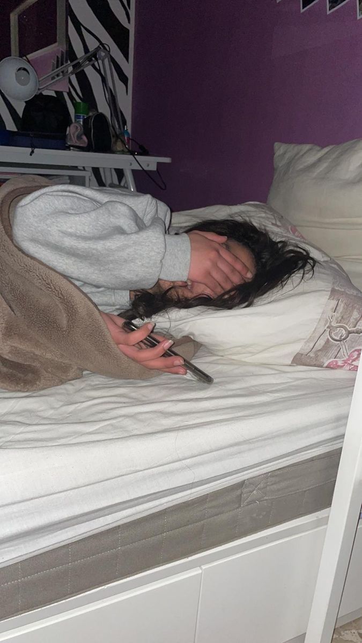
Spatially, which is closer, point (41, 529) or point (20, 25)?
point (41, 529)

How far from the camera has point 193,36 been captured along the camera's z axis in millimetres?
2072

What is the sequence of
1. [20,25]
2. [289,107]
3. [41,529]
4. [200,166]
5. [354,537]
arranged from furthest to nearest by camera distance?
[20,25] > [200,166] > [289,107] > [354,537] > [41,529]

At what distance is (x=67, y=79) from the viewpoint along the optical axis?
271cm

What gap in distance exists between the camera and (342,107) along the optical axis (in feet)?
4.45

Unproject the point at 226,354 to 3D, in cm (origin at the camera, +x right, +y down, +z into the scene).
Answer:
(8, 6, 90)

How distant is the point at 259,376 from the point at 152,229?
293 millimetres

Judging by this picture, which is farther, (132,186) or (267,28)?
(132,186)

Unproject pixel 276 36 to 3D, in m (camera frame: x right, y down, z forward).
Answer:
(0.28, -0.84, 1.58)

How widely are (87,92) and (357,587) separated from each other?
2.59 m

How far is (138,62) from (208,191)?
3.41 feet

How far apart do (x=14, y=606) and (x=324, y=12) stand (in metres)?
1.49

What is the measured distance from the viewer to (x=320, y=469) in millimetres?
800

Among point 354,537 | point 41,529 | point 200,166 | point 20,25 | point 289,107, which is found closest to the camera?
point 41,529

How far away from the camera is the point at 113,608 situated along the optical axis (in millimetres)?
677

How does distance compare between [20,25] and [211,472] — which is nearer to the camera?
[211,472]

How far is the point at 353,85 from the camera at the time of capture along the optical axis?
1.32 metres

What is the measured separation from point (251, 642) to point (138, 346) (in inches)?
19.2

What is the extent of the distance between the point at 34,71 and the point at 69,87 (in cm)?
49

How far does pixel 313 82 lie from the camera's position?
144 centimetres

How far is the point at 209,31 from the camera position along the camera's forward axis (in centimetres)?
195

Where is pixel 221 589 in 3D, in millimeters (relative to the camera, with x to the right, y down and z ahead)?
(58, 380, 755)

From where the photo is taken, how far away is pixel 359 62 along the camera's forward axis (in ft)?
4.25
